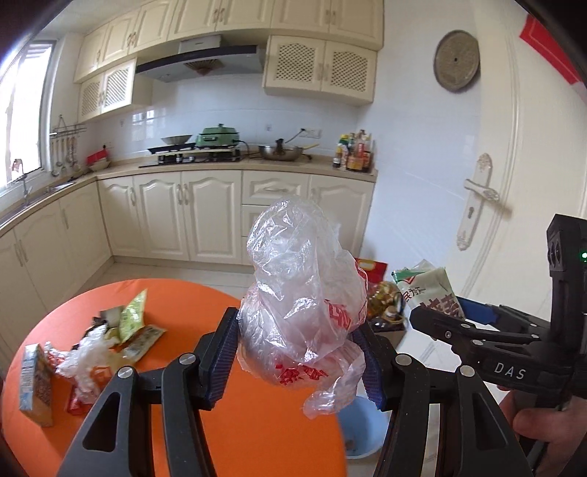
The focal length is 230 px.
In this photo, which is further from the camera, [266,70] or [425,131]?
[266,70]

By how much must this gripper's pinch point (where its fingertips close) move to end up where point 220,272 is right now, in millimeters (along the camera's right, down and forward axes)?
(-564, 167, 1606)

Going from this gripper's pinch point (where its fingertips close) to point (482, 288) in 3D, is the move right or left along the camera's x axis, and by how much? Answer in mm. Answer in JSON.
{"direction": "right", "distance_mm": 454}

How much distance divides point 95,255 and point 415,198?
223.3 centimetres

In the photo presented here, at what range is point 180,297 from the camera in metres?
0.41

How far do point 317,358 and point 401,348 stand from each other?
0.82 m

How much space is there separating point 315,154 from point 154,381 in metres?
2.04

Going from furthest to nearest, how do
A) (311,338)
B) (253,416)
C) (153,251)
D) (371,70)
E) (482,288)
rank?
(153,251)
(371,70)
(482,288)
(253,416)
(311,338)

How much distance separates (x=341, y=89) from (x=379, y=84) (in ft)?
0.92

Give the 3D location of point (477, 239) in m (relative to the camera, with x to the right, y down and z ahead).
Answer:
(0.464, -0.017, 0.455)

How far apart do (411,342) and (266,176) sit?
1222mm

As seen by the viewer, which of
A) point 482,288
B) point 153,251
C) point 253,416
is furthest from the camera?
point 153,251

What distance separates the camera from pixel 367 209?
1542 millimetres

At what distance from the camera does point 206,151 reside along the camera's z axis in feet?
4.67

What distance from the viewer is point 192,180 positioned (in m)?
1.42

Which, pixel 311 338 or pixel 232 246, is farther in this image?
pixel 232 246

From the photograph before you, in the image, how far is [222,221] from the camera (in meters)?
1.57

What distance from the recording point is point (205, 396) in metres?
0.07

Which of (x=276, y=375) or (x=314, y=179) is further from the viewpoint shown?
(x=314, y=179)

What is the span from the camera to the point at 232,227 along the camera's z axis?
1.60m

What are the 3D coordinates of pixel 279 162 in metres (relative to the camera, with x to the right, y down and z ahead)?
(-0.096, -0.570, 1.510)

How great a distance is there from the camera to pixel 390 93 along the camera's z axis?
112.5cm

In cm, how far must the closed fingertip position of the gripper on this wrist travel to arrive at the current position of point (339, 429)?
22.0

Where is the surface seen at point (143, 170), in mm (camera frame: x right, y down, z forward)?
(-1085, -549, 1367)

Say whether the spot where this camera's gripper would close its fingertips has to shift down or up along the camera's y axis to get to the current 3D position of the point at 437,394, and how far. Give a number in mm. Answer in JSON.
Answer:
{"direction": "down", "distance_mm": 20}

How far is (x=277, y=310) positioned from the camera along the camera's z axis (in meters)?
0.10

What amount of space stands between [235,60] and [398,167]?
4.332 ft
